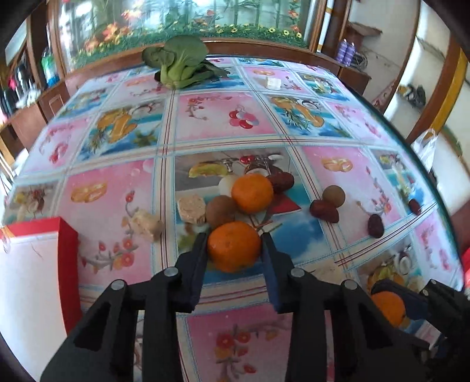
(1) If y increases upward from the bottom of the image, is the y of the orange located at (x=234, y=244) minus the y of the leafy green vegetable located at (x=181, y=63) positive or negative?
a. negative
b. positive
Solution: a. negative
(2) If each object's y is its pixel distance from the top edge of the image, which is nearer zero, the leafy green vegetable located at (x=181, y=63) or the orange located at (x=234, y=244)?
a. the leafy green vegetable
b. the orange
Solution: a. the leafy green vegetable
